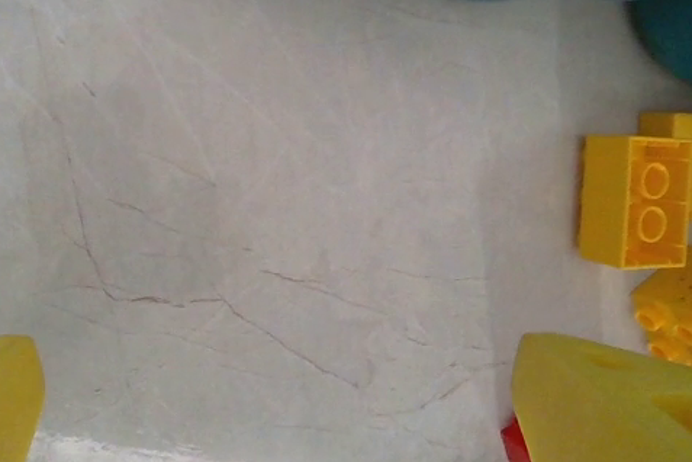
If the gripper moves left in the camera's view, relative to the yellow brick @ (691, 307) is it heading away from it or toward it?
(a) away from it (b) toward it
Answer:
(a)
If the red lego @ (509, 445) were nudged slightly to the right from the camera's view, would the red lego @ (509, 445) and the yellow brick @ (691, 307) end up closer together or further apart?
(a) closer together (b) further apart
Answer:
(a)
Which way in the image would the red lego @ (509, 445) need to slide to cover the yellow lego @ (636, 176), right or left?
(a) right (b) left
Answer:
(a)
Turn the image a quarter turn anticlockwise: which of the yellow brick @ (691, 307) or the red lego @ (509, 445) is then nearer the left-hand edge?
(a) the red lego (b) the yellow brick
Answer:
(b)
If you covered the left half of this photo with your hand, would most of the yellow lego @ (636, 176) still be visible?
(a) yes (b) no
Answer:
(a)
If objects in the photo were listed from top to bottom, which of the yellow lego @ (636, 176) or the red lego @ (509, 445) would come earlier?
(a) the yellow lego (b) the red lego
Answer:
(a)
